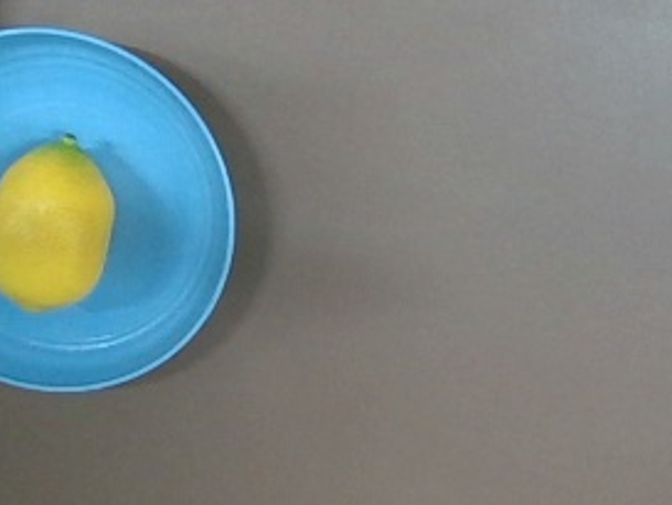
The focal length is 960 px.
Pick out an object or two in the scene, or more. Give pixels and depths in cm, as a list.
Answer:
- plate (171, 272): 54.1 cm
- lemon (48, 227): 48.7 cm

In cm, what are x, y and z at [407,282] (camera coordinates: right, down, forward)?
(4.2, 1.7, 54.3)

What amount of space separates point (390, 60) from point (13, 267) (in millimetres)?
221

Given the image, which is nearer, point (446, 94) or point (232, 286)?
point (446, 94)

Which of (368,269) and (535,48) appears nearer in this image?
(535,48)

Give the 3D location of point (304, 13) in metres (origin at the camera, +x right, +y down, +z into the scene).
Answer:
(-0.016, -0.128, 0.513)

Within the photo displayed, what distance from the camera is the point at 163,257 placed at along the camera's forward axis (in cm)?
54.0

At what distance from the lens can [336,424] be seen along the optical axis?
22.30 inches

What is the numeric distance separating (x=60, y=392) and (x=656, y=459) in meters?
0.353

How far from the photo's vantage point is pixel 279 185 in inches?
21.11

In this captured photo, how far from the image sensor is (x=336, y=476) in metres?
0.574

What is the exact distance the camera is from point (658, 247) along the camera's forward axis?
0.525m

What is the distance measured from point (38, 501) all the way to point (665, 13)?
46.1 centimetres

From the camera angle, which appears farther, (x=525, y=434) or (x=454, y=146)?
(x=525, y=434)

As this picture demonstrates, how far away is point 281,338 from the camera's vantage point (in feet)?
1.828

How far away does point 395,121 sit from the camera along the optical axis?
0.522 m

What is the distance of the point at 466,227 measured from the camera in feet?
1.746

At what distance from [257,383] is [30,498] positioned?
0.157 m
